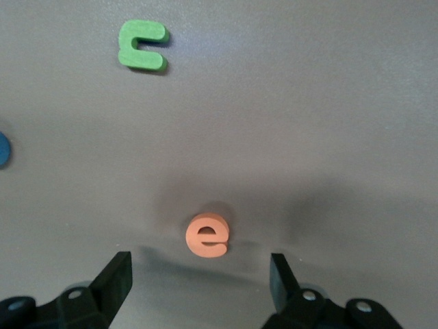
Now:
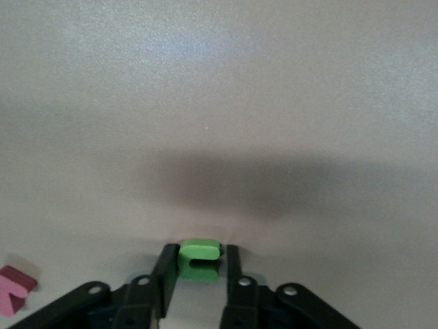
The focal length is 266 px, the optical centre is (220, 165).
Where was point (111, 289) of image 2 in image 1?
on the gripper
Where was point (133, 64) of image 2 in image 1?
out of view
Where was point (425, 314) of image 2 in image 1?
[398, 142]
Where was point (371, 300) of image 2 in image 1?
[337, 120]
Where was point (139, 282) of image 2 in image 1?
on the gripper
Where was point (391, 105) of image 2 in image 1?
out of view
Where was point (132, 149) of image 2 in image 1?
out of view
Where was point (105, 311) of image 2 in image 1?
on the gripper
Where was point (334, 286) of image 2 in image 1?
[295, 97]
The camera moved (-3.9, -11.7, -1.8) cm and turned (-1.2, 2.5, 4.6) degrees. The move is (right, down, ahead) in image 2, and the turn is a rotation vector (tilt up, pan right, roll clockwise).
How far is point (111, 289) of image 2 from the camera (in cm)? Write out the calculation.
In image 1: it moves with the camera, so can't triangulate
Estimated depth: about 16.3 cm
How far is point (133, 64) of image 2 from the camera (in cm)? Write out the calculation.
In image 1: out of view, so can't triangulate
Estimated depth: about 13.5 cm
